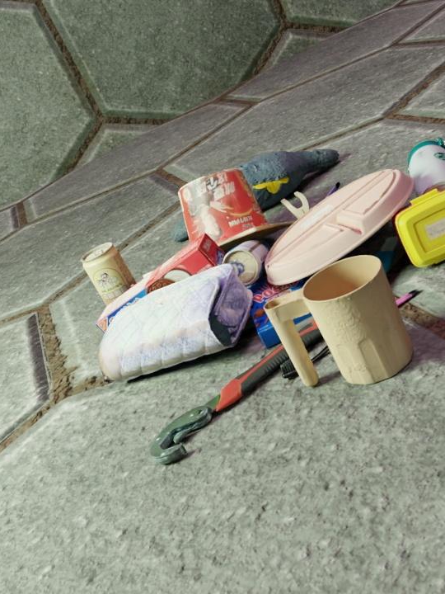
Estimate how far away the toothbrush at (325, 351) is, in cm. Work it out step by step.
Edge pixels: (282, 377), (416, 289)
Real size across the line of sight ≈ 17.9 cm
Size in pixels = sqrt((416 - 282)^2 + (377 - 289)^2) = 160 px
Focal length ≈ 760 px
Depth = focal length * real size / size in pixels = 760 * 17.9 / 160 = 85.0 cm
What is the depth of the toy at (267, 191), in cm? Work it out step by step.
Edge pixels: (171, 237), (335, 150)
Real size across the line of sight ≈ 34.1 cm
Size in pixels = sqrt((335 - 171)^2 + (237 - 150)^2) = 186 px
Depth = focal length * real size / size in pixels = 760 * 34.1 / 186 = 139.3 cm
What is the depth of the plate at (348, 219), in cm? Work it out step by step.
Edge pixels: (266, 275), (411, 178)
Real size across the line of sight ≈ 22.8 cm
Size in pixels = sqrt((411 - 266)^2 + (275 - 178)^2) = 174 px
Depth = focal length * real size / size in pixels = 760 * 22.8 / 174 = 99.6 cm
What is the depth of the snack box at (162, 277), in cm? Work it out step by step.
Edge pixels: (96, 322), (221, 249)
Real size across the line of sight ≈ 20.5 cm
Size in pixels = sqrt((221 - 96)^2 + (322 - 249)^2) = 145 px
Depth = focal length * real size / size in pixels = 760 * 20.5 / 145 = 107.4 cm
